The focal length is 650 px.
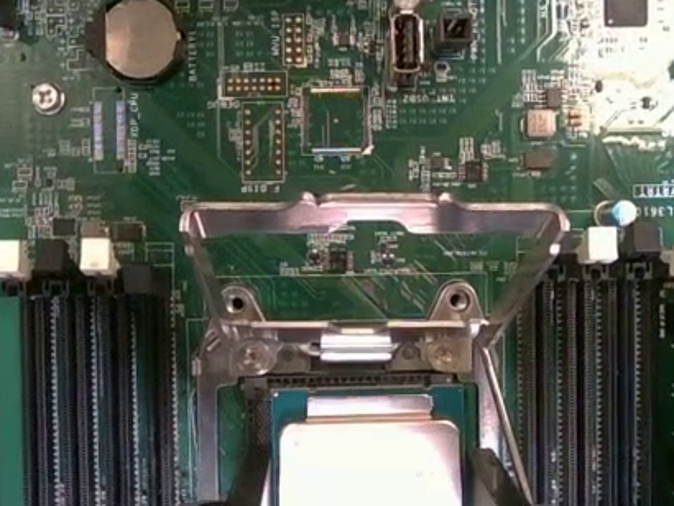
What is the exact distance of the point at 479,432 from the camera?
164mm

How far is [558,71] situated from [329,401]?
0.101 metres

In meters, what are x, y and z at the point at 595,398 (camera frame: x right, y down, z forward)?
(0.065, 0.037, 0.163)

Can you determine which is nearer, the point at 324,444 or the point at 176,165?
the point at 324,444

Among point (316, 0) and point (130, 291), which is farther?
point (316, 0)

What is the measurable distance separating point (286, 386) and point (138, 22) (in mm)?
97

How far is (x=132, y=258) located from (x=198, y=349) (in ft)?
0.093

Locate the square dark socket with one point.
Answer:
[258, 419]

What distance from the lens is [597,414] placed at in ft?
0.537

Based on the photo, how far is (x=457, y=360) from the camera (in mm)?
159

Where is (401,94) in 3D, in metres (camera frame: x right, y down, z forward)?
(0.016, -0.040, 0.165)

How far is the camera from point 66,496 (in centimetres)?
16.0

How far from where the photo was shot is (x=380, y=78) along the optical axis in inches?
6.49

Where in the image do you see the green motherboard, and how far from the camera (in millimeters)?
[535,63], 166 millimeters

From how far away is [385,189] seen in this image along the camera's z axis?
16.4cm

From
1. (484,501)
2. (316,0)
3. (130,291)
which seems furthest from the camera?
(316,0)

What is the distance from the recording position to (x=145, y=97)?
0.163 meters

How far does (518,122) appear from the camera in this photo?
0.166 metres
